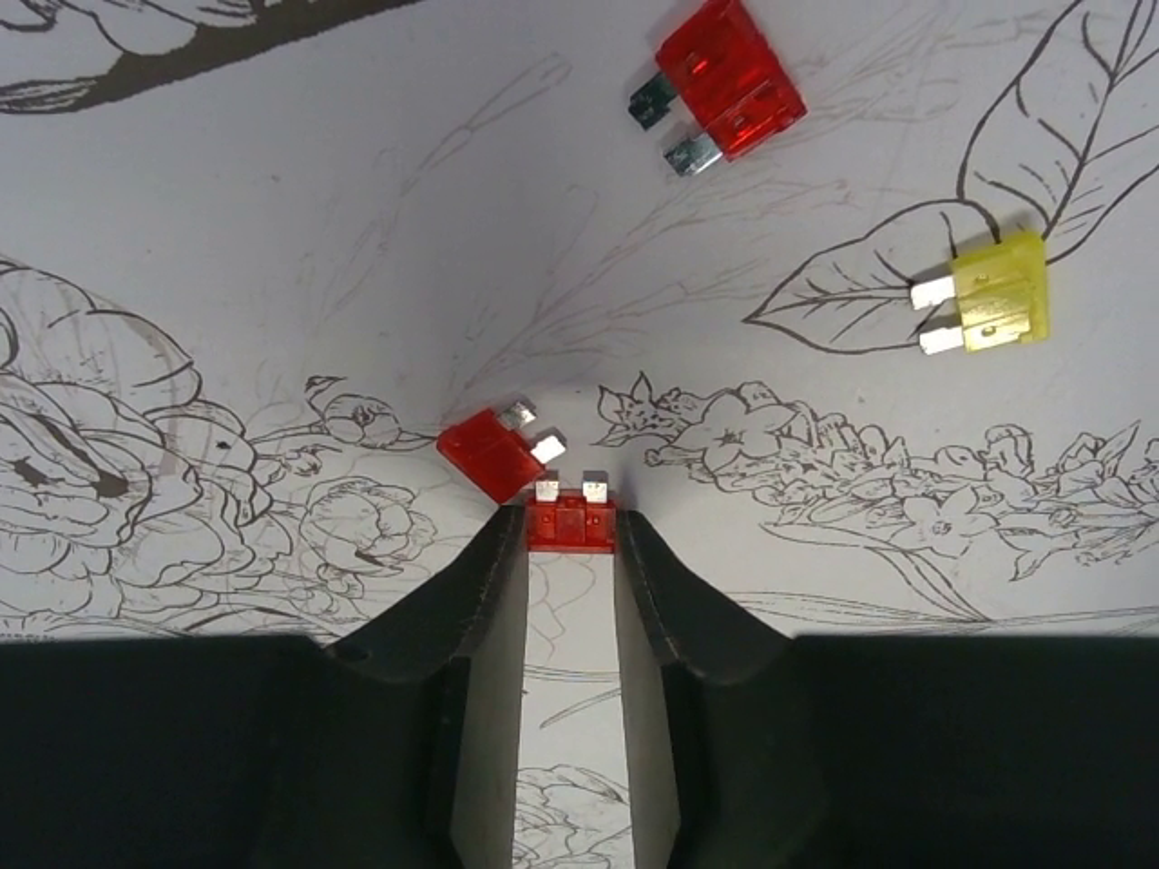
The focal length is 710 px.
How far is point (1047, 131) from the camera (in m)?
0.098
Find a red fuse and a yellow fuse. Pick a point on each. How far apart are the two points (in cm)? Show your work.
Red fuse: at (718, 64), depth ≈ 9.1 cm
Yellow fuse: at (996, 281), depth ≈ 10.9 cm
Difference in the image plane ≈ 5.2 cm
Depth difference = 10.9 − 9.1 = 1.8 cm
Straight-line distance = √(difference in the image plane² + depth difference²) = √(5.2² + 1.8²) = 5.5 cm
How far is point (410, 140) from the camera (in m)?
0.100
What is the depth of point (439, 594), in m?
0.095
